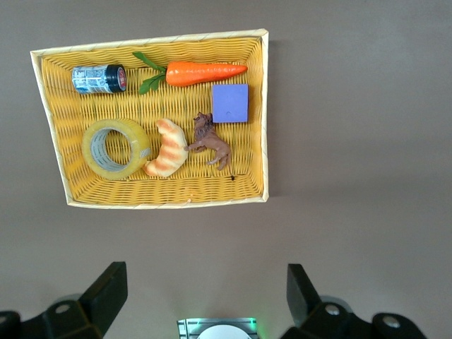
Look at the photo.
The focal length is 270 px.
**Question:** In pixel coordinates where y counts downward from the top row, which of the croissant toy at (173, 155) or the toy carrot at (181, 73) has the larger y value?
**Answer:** the croissant toy

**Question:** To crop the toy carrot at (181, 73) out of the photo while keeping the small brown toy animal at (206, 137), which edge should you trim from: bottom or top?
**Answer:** top

